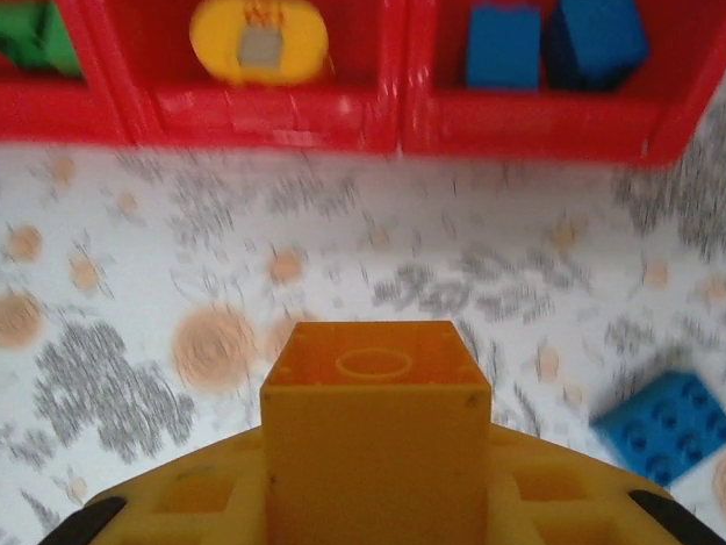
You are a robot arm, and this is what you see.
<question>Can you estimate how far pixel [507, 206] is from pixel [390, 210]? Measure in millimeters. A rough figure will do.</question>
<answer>about 58 mm</answer>
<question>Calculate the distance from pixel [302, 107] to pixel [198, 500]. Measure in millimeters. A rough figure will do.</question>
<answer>about 163 mm</answer>
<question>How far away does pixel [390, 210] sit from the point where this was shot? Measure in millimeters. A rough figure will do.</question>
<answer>about 228 mm</answer>
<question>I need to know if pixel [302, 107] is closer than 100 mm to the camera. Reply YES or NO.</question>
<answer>NO</answer>
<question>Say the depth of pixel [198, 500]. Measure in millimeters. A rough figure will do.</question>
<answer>about 65 mm</answer>
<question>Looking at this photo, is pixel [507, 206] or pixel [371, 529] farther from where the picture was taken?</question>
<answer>pixel [507, 206]</answer>
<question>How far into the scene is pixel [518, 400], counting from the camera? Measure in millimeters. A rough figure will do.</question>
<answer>about 212 mm</answer>
